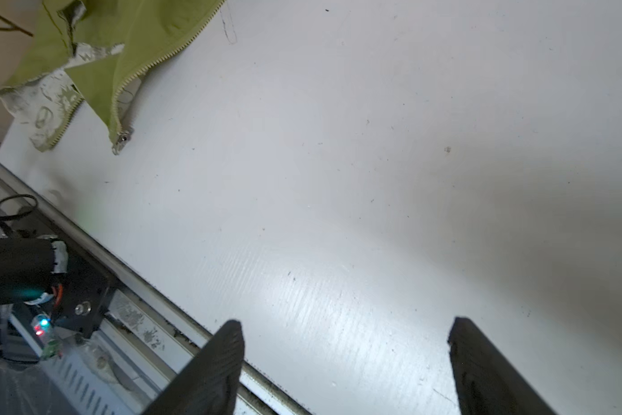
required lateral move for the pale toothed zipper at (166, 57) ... Left
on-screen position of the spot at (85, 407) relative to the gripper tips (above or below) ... Below
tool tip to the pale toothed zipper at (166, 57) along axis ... 330mm
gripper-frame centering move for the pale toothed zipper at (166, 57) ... Left: 220mm, then up: 31mm
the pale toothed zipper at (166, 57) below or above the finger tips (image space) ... Above
